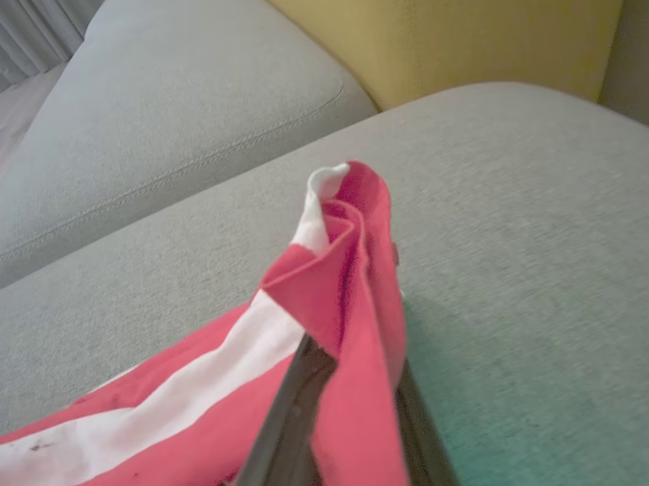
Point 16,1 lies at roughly 105.8 in from the camera.
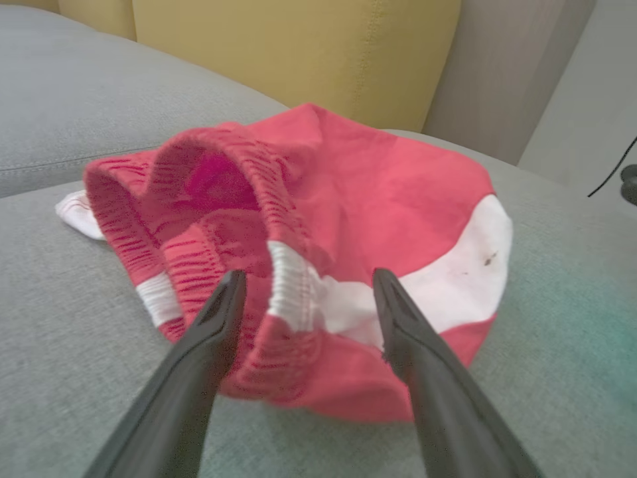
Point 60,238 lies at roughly 7.1 in from the camera.
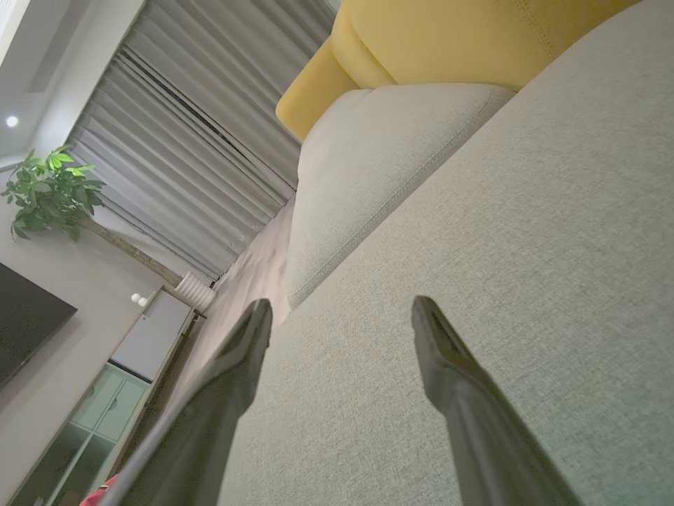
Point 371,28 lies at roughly 46.1 in from the camera.
